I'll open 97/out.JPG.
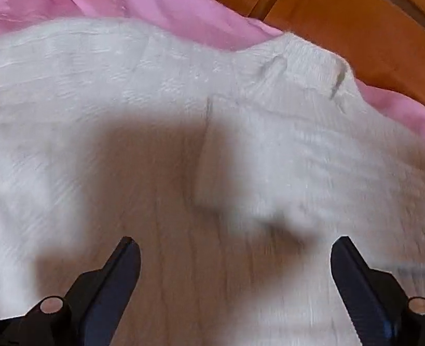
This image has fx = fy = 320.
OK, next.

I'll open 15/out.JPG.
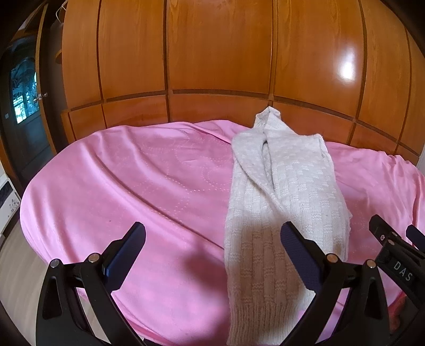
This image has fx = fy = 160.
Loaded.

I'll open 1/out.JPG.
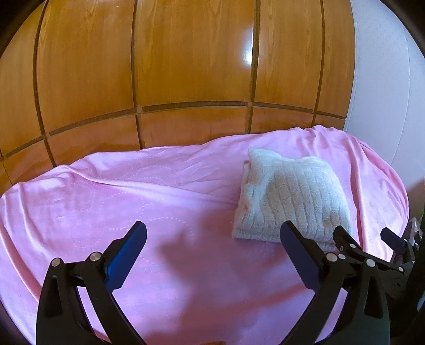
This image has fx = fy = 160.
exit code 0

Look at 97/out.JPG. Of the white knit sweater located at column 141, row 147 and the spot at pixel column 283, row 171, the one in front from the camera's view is the white knit sweater located at column 141, row 147.
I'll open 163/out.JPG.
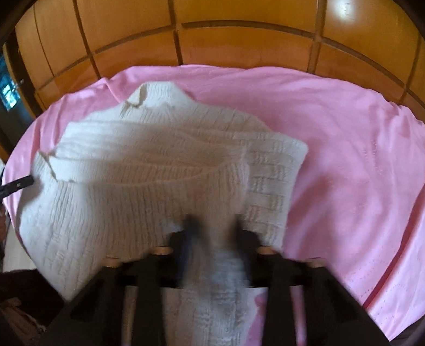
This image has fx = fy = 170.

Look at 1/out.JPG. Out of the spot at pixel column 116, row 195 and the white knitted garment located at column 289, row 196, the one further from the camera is the spot at pixel column 116, row 195.
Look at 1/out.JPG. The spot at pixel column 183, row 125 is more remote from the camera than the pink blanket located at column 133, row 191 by 19.1 centimetres.
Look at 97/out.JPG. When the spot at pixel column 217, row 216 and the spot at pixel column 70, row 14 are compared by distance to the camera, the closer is the spot at pixel column 217, row 216.
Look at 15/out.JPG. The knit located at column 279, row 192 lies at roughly 26.5 centimetres from the camera.
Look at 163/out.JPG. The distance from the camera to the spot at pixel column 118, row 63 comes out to 46.7 centimetres.
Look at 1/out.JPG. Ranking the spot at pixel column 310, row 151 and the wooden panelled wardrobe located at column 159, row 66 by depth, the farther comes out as the spot at pixel column 310, row 151.
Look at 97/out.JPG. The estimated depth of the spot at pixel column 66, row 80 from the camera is 19.8 centimetres.
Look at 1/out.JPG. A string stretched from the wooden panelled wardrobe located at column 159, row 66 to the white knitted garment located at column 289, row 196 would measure 49.3 centimetres.
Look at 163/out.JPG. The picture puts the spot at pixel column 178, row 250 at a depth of 8.2 centimetres.
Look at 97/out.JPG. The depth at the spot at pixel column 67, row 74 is 20.0 centimetres.
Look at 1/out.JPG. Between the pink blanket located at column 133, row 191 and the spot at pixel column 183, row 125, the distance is 29.0 centimetres.
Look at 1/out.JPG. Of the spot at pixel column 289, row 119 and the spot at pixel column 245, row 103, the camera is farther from the spot at pixel column 289, row 119.
